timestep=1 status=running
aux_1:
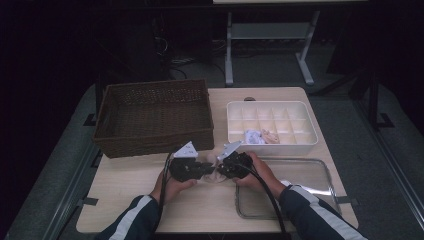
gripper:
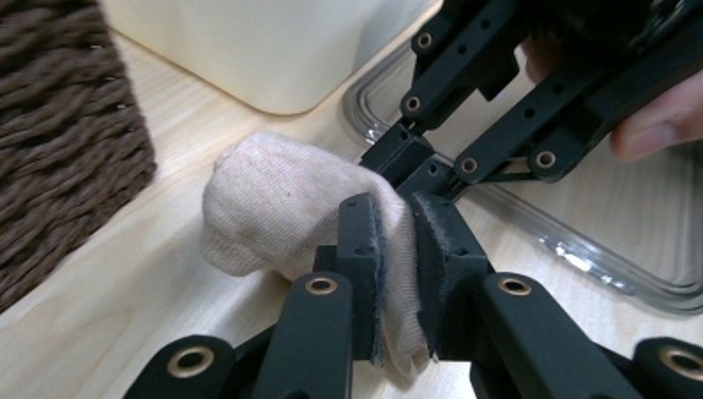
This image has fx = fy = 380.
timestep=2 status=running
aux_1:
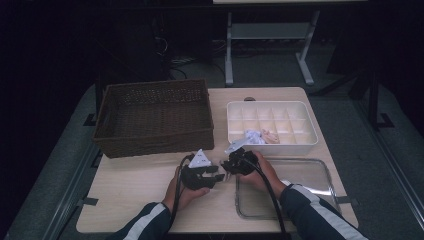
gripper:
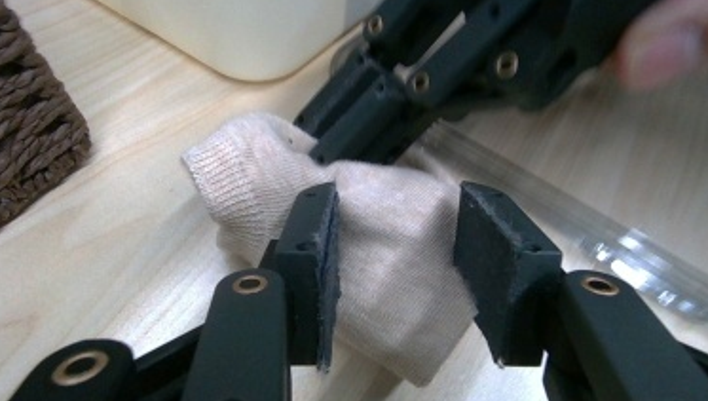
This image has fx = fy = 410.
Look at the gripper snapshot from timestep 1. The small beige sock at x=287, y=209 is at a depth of 0.090 meters.
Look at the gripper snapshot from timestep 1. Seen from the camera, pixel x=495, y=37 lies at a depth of 0.123 meters.
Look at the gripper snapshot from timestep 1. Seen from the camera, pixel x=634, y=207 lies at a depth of 0.199 meters.
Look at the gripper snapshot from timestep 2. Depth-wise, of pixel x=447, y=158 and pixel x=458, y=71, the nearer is pixel x=458, y=71.
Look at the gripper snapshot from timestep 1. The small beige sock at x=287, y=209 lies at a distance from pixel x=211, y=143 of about 0.108 meters.
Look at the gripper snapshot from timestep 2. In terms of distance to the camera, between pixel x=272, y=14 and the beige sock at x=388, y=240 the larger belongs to pixel x=272, y=14.
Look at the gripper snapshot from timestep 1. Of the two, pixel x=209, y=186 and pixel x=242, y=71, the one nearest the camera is pixel x=209, y=186.
